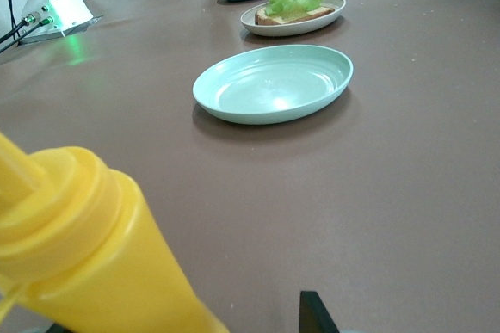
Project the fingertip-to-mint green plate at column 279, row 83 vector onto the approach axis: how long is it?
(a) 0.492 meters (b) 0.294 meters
(b) 0.294 meters

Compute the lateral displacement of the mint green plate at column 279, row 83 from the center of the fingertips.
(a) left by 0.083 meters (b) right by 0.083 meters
(b) right by 0.083 meters

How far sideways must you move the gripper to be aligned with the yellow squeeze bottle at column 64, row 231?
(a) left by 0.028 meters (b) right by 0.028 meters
(a) left by 0.028 meters

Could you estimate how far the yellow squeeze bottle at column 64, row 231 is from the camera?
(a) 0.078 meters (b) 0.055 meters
(a) 0.078 meters

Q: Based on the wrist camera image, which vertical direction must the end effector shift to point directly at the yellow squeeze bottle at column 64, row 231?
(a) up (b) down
(a) up

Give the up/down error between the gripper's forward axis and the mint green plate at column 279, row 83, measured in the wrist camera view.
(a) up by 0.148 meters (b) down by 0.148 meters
(a) up by 0.148 meters

